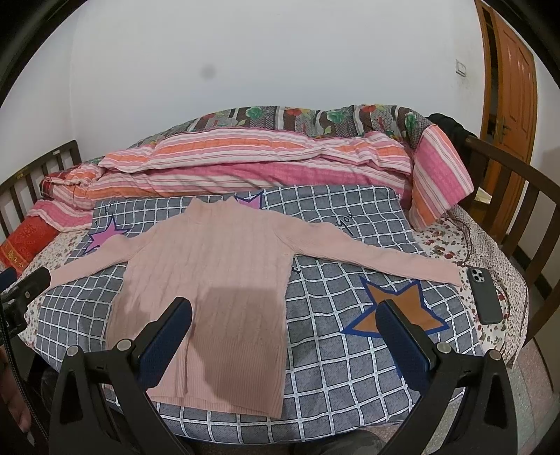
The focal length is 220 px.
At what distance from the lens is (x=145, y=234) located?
0.498 meters

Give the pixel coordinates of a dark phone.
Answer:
[485,294]

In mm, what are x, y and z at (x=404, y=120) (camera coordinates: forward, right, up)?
(529, 380, 374)

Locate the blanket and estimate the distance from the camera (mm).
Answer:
(350, 350), 268 mm

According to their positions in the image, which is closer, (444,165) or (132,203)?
(444,165)

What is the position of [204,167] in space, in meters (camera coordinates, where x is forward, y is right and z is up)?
(0.571, -0.231, 0.207)

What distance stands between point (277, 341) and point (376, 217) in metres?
0.404

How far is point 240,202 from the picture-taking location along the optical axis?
0.583 m

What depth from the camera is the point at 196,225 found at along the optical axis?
1.729 ft

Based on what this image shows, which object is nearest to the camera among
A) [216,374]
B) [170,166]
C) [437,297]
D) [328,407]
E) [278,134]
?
[328,407]

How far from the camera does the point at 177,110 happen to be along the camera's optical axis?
2.265ft

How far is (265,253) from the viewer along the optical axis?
1.431ft

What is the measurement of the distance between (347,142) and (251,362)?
2.120ft

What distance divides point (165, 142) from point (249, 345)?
65.9 cm

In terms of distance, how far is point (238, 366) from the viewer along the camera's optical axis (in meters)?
0.255

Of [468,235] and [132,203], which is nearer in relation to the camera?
[468,235]

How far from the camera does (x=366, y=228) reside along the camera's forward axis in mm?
503

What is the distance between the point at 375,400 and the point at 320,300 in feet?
0.607

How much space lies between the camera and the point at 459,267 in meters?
0.380
